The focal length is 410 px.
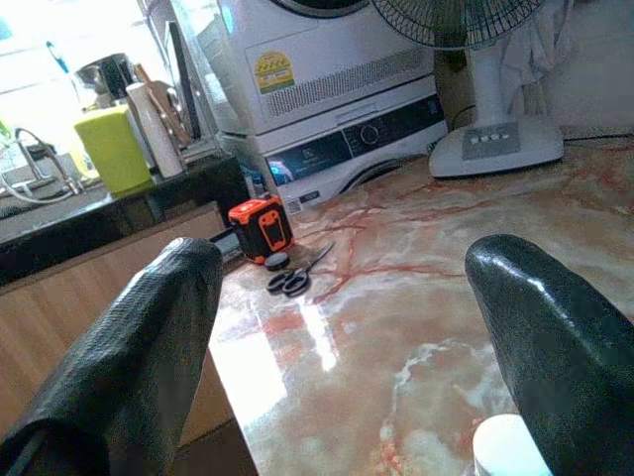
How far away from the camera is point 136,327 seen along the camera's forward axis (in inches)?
2.56

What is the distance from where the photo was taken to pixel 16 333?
1.013m

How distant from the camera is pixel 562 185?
63.0 cm

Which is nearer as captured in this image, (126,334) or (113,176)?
(126,334)

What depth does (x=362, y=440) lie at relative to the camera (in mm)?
324

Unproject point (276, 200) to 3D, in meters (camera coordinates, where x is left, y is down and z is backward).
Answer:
(0.069, -0.058, -0.686)

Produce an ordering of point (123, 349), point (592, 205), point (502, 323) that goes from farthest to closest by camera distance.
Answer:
point (592, 205), point (502, 323), point (123, 349)

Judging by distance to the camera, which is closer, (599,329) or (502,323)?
(599,329)

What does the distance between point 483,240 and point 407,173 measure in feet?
2.714

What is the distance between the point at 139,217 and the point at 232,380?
2.430 feet

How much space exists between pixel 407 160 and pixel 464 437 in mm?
932

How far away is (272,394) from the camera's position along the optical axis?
1.314ft

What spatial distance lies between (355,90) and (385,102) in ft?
0.319

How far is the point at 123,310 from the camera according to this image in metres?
0.069

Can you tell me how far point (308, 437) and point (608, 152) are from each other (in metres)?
0.703

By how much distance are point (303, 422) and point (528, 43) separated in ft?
3.022

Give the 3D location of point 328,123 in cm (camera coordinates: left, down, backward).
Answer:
(-2.9, -29.4, -106.4)

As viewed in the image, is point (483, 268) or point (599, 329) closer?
point (599, 329)

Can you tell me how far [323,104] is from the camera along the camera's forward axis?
1052 mm

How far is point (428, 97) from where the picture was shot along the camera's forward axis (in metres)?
1.158

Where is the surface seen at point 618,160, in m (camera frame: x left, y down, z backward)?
(-0.498, -0.124, -0.661)

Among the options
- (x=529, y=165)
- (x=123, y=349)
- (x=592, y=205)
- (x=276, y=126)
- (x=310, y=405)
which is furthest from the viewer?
(x=276, y=126)

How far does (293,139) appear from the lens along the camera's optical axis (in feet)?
3.412
